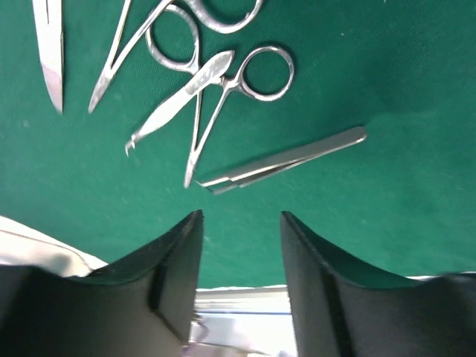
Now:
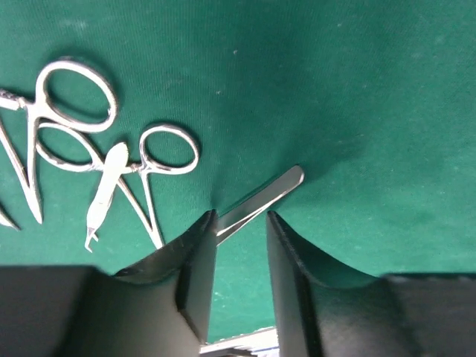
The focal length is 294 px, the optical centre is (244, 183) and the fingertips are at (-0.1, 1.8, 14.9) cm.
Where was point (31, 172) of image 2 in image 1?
[125, 54]
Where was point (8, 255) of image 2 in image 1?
[31, 137]
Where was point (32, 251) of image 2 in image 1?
[58, 138]
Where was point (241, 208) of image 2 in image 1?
[288, 154]
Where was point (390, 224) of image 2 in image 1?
[403, 207]
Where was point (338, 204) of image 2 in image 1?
[372, 174]
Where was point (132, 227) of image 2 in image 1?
[176, 142]
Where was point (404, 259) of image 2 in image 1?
[392, 245]
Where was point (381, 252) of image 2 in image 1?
[379, 232]
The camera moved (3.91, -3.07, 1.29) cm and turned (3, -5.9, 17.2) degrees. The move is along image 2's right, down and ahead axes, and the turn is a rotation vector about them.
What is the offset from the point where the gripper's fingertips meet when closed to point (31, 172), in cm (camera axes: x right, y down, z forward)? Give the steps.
Same point in image 1: (125, 54)
Lens distortion: small
Without the rotation = (125, 54) rotated by (-3, 5.9, -17.2) degrees = (132, 110)
Shift in x = 132 - 31 = 101 px
Pixels from centre = 132 - 244 = -112 px
Depth = (focal length · move right - pixels from centre · move ahead) / shift = (294 · 3.91 - (-112) · 1.29) / 101 = (1149.54 - (-144.48)) / 101 = 1294.02 / 101 = 12.8 cm
Right of the camera = (x - centre x) · depth / focal length = (31 - 244) · 12.8 / 294 = -9.3 cm
Down from the camera = (y - centre y) · depth / focal length = (172 - 183) · 12.8 / 294 = -0.5 cm
From the fingertips = (right, down, depth) - fingertips = (-9.3, -0.5, 12.8) - (-0.1, 1.8, 14.9) = (-9.2, -2.3, -2.1) cm
Between the fingers? no
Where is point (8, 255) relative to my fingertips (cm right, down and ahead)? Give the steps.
Same point in image 1: (31, 137)
Lens distortion: small
Without the rotation = (31, 137) rotated by (-3, 5.9, -17.2) degrees = (72, 211)
Shift in x = 72 - 8 = 64 px
Pixels from centre = 72 - 244 = -172 px
Depth = (focal length · move right - pixels from centre · move ahead) / shift = (294 · 3.91 - (-172) · 1.29) / 64 = (1149.54 - (-221.88)) / 64 = 1371.42 / 64 = 21.4 cm
Right of the camera ≈ -17.4 cm
Down from the camera ≈ 5.4 cm
From the fingertips = (right, down, depth) - fingertips = (-17.4, 5.4, 21.4) - (-0.1, 1.8, 14.9) = (-17.3, 3.6, 6.5) cm
Between the fingers? no
